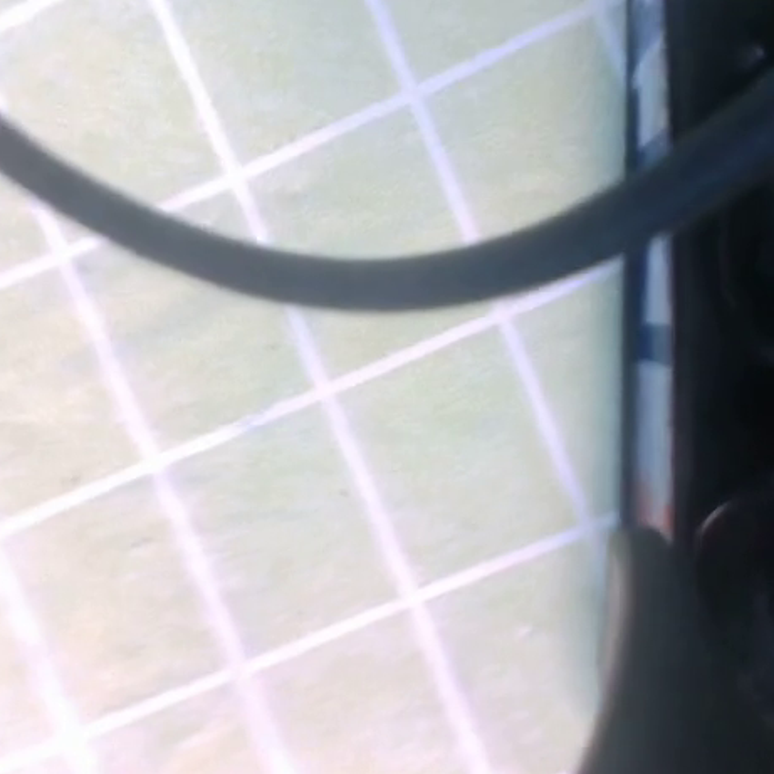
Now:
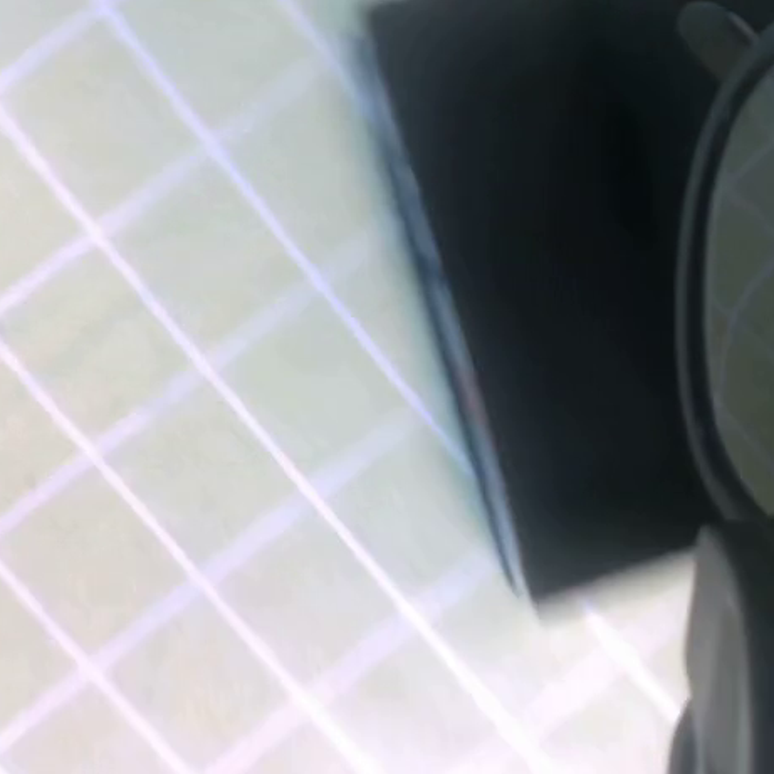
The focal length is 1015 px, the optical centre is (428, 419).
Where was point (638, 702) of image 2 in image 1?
out of view
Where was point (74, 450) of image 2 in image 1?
[136, 452]
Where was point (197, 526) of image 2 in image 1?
[262, 593]
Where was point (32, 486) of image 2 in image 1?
[73, 481]
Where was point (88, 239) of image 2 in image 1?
[224, 181]
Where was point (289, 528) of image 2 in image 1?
[379, 631]
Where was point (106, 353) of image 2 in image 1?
[208, 340]
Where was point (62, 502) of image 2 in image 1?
[105, 513]
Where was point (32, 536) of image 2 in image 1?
[57, 544]
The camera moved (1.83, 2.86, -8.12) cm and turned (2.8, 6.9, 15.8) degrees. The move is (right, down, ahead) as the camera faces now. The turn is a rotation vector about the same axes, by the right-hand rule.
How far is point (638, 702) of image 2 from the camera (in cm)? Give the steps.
Same point in image 1: out of view, so can't triangulate
Depth ≈ 29.9 cm
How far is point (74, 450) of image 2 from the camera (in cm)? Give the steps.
Same point in image 1: (136, 452)
Lens distortion: small
Corrected for the turn = (136, 452) rotated by (-2.8, -6.9, -15.8) degrees = (26, 603)
Shift in y = 603 - 450 = 153 px
Pixels from centre = 603 - 419 = 184 px
Depth = (focal length · move down - pixels from centre · move ahead) / shift = (1015 · 2.86 - 184 · (-8.12)) / 153 = (2902.9 - (-1494.08)) / 153 = 4396.98 / 153 = 28.7 cm
